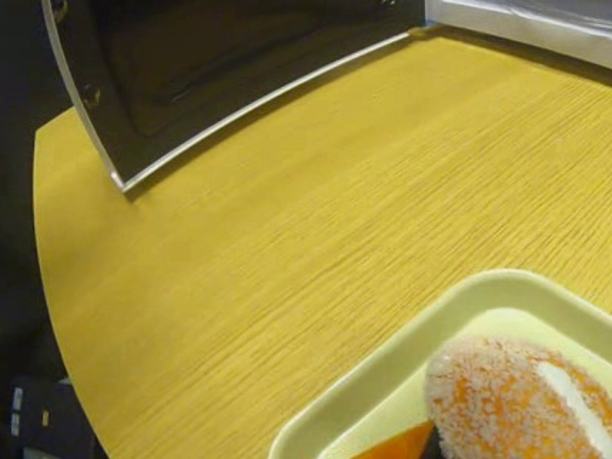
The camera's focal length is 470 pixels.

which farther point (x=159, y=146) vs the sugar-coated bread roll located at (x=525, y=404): Point (x=159, y=146)
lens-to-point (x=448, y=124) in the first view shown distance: 30 cm
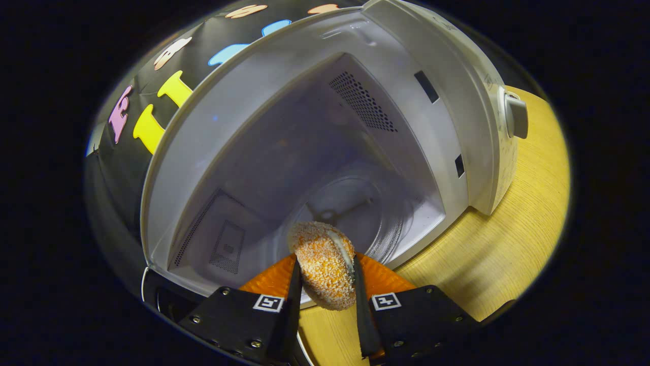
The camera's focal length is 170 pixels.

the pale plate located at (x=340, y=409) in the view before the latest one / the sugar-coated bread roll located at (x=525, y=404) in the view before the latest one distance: 8 cm
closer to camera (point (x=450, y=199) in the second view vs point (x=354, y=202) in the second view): Point (x=450, y=199) in the second view
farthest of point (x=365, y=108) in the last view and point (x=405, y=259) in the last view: Point (x=405, y=259) in the last view
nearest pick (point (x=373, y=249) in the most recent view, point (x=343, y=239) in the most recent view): Point (x=343, y=239) in the most recent view
